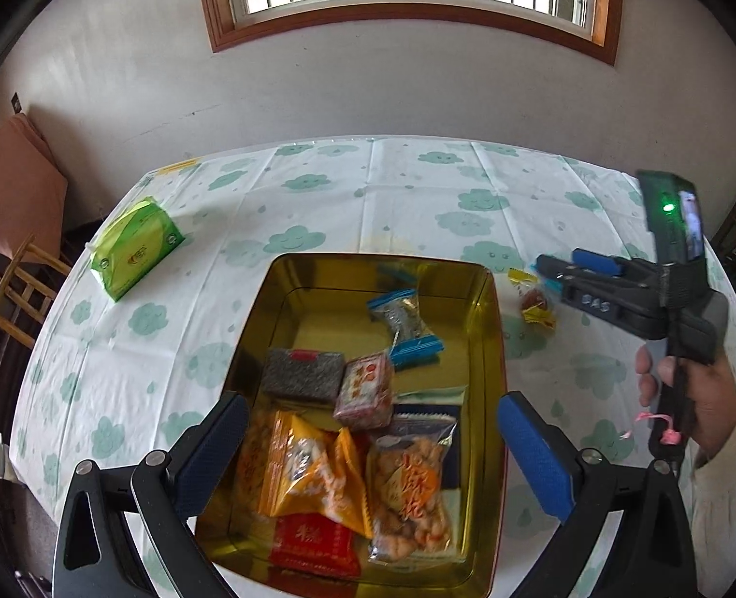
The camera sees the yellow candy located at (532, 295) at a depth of 0.227 m.
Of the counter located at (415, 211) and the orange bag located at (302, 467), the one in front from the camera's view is the orange bag.
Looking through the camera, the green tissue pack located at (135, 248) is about 0.284 m away.
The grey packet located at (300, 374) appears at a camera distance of 0.196 m.
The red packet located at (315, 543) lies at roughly 0.137 m from the camera.
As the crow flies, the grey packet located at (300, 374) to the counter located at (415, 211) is 0.225 m.
